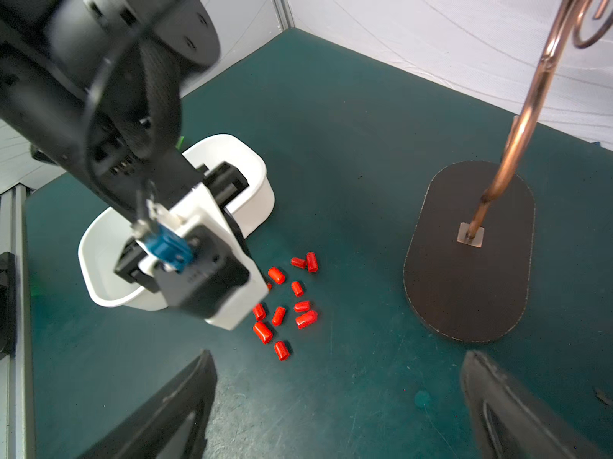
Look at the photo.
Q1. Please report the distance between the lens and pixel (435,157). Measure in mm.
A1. It's roughly 384 mm from the lens.

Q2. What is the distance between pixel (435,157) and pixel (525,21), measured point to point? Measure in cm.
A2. 20.4 cm

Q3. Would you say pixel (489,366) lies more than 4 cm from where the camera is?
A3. Yes.

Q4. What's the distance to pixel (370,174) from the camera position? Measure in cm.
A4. About 40.1 cm.

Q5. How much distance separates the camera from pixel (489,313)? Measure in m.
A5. Estimated at 0.241 m.

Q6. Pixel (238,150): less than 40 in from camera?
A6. Yes.

